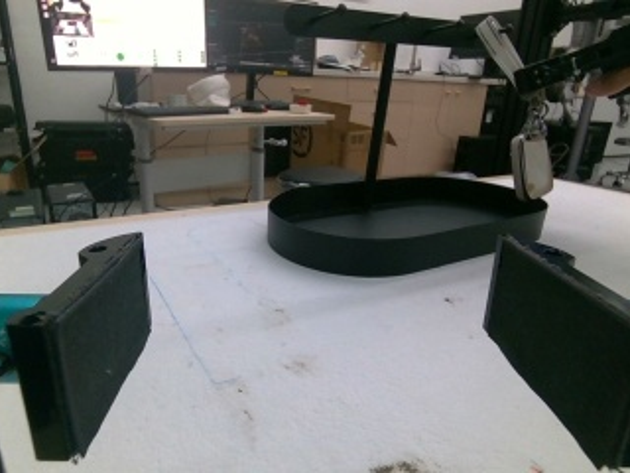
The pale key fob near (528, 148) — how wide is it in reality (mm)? 37 mm
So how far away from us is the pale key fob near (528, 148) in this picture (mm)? 427 mm
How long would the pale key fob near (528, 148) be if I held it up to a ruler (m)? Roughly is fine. 0.07 m
